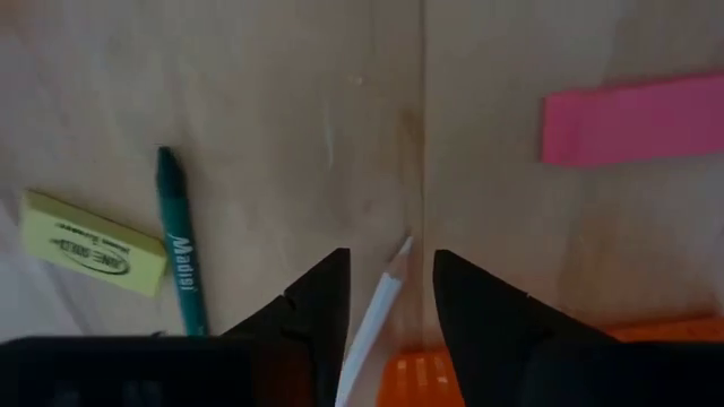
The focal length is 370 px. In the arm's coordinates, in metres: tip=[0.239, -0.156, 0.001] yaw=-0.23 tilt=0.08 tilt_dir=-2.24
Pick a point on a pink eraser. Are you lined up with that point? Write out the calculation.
Pink eraser: pixel (634, 119)
Spot straight below the gripper: (395, 243)
Error right in the picture ≈ 0.064 m
Error up in the picture ≈ 0.043 m
Picture right, in the arm's axes = (cos(yaw), sin(yaw)) = (cos(-0.23), sin(-0.23)) = (0.974, -0.228)
Picture up, in the arm's axes = (-sin(yaw), cos(yaw)) = (0.228, 0.974)
Move = error right · picture right + error up · picture up = 0.064 · (0.974, -0.228) + 0.043 · (0.228, 0.974) = (0.072, 0.027) m
New position = tip + move = (0.239, -0.156) + (0.072, 0.027) = (0.311, -0.129) m
Length of the move = √(0.072² + 0.027²) = 0.077 m
Lined up (within 0.02 m)? 0.077 ≥ 0.02, so no
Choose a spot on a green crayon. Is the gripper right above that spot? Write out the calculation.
Green crayon: pixel (180, 271)
Spot straight below the gripper: (395, 243)
Error right in the picture ≈ -0.073 m
Error up in the picture ≈ -0.009 m
Picture right, in the arm's axes = (cos(yaw), sin(yaw)) = (cos(-0.23), sin(-0.23)) = (0.974, -0.228)
Picture up, in the arm's axes = (-sin(yaw), cos(yaw)) = (0.228, 0.974)
Move = error right · picture right + error up · picture up = -0.073 · (0.974, -0.228) + (-0.009) · (0.228, 0.974) = (-0.073, 0.008) m
New position = tip + move = (0.239, -0.156) + (-0.073, 0.008) = (0.166, -0.148) m
Length of the move = √((-0.073)² + 0.008²) = 0.073 m
Lined up (within 0.02 m)? 0.073 ≥ 0.02, so no
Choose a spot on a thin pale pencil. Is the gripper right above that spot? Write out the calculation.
Thin pale pencil: pixel (379, 305)
Spot straight below the gripper: (395, 243)
Error right in the picture ≈ -0.005 m
Error up in the picture ≈ -0.027 m
Picture right, in the arm's axes = (cos(yaw), sin(yaw)) = (cos(-0.23), sin(-0.23)) = (0.974, -0.228)
Picture up, in the arm's axes = (-sin(yaw), cos(yaw)) = (0.228, 0.974)
Move = error right · picture right + error up · picture up = -0.005 · (0.974, -0.228) + (-0.027) · (0.228, 0.974) = (-0.011, -0.025) m
New position = tip + move = (0.239, -0.156) + (-0.011, -0.025) = (0.228, -0.181) m
Length of the move = √((-0.011)² + (-0.025)²) = 0.027 m
Lined up (within 0.02 m)? 0.027 ≥ 0.02, so no
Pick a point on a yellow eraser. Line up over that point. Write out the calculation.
Yellow eraser: pixel (92, 244)
Spot straight below the gripper: (395, 243)
Error right in the picture ≈ -0.101 m
Error up in the picture ≈ 0.002 m
Picture right, in the arm's axes = (cos(yaw), sin(yaw)) = (cos(-0.23), sin(-0.23)) = (0.974, -0.228)
Picture up, in the arm's axes = (-sin(yaw), cos(yaw)) = (0.228, 0.974)
Move = error right · picture right + error up · picture up = -0.101 · (0.974, -0.228) + 0.002 · (0.228, 0.974) = (-0.098, 0.025) m
New position = tip + move = (0.239, -0.156) + (-0.098, 0.025) = (0.141, -0.131) m
Length of the move = √((-0.098)² + 0.025²) = 0.101 m
Lined up before the move (within 0.02 m)? 0.101 ≥ 0.02, so no
